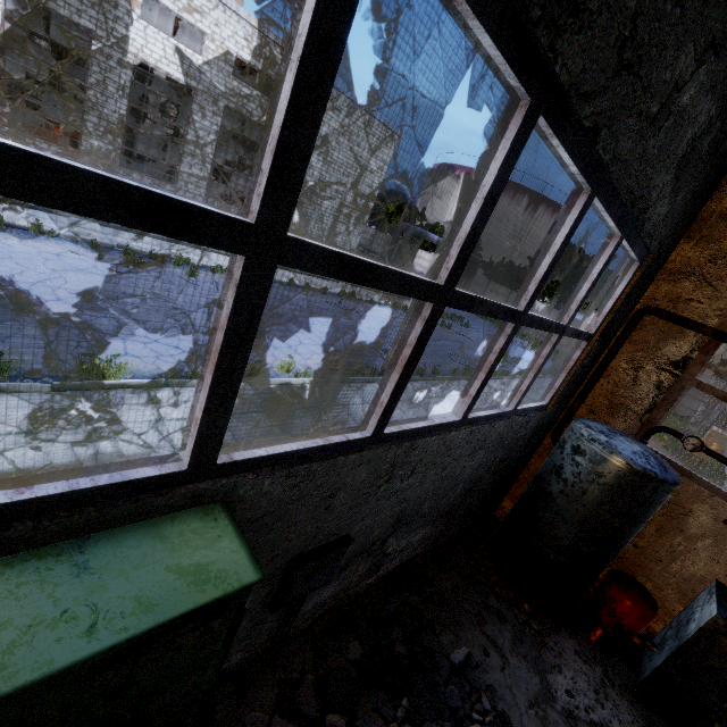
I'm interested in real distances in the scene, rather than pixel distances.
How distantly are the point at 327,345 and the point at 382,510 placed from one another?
367 inches

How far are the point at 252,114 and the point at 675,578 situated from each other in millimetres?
26998

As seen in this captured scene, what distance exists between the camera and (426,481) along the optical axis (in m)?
3.83

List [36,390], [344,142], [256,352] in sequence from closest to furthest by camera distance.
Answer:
1. [36,390]
2. [256,352]
3. [344,142]

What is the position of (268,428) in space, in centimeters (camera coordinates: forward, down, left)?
(704, 126, 184)

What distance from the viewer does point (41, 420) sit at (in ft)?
16.9

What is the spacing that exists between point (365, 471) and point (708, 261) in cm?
587

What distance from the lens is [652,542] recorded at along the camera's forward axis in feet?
18.1

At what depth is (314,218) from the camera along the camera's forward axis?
91.7ft

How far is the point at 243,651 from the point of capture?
3146mm

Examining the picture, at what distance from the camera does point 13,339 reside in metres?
6.48

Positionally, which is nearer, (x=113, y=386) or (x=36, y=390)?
(x=36, y=390)

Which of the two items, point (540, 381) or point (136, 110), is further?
point (136, 110)

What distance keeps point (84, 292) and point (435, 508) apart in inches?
385

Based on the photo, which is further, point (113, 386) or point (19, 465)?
point (113, 386)

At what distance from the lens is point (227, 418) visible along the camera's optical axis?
1.75 metres

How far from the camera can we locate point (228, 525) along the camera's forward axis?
1.83 metres

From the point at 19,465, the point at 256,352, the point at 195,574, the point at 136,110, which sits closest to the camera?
the point at 195,574

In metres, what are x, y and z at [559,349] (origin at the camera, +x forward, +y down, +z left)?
(36.41, -1.42, -19.63)

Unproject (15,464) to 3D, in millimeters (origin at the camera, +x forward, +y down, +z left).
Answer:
(4445, 1229, 4258)

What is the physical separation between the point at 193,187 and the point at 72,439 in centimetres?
2136

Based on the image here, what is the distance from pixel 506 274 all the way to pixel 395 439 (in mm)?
44712

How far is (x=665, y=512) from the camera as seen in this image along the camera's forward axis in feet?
17.8
